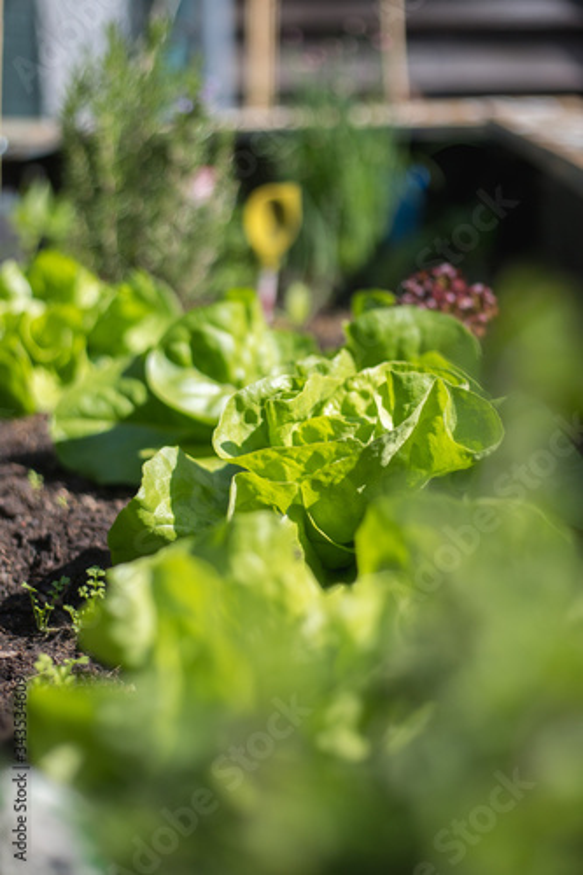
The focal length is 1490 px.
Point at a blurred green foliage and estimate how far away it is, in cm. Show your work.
Location: (144, 168)
Opposite edges: (116, 32), (182, 298)
Size in the image = sqrt((182 - 116)**2 + (298 - 32)**2) = 274 px
Actual size ~ 36.1 cm
Depth = focal length * actual size / size in the image = 1490 * 36.1 / 274 = 196.3 cm
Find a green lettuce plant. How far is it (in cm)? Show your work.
Location: (324, 448)
Opposite edges: (111, 532), (478, 389)
Size in the image = sqrt((478 - 111)**2 + (532 - 389)**2) = 394 px
Actual size ~ 25.1 cm
Depth = focal length * actual size / size in the image = 1490 * 25.1 / 394 = 94.9 cm
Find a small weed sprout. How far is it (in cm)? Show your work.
Location: (90, 599)
Opposite edges: (74, 630), (100, 569)
Size in the image = sqrt((100 - 74)**2 + (630 - 569)**2) = 66 px
Actual size ~ 4.4 cm
Depth = focal length * actual size / size in the image = 1490 * 4.4 / 66 = 99.3 cm
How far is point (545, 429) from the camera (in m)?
1.023
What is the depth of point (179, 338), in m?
1.165
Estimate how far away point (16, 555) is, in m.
1.081
